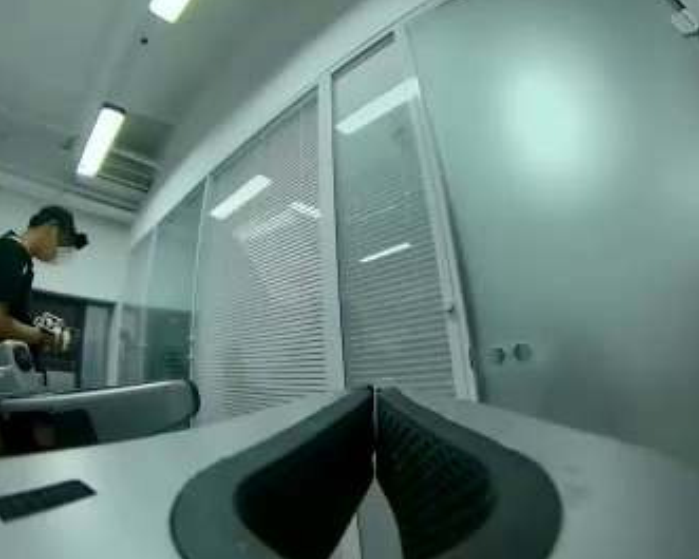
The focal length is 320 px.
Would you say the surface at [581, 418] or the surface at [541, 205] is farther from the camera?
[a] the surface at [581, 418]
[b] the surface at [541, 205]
[b]
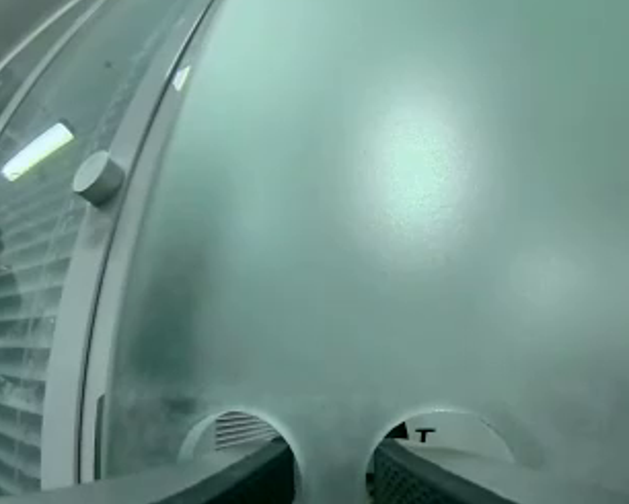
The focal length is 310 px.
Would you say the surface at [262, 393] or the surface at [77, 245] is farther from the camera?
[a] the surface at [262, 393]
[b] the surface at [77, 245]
[b]
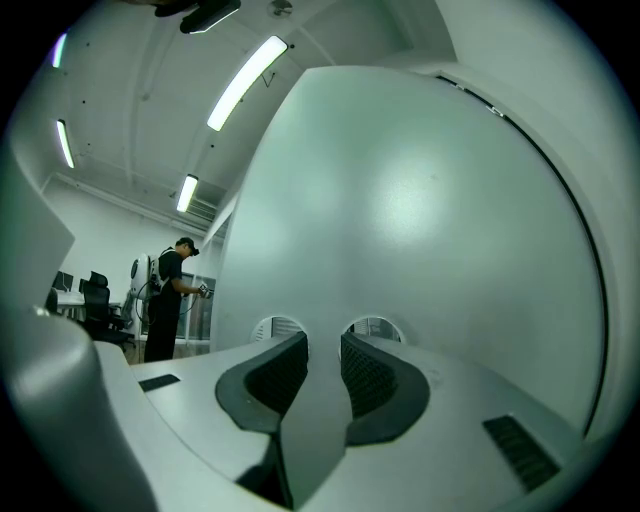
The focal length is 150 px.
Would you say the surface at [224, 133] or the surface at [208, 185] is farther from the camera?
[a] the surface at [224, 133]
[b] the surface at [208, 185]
[b]
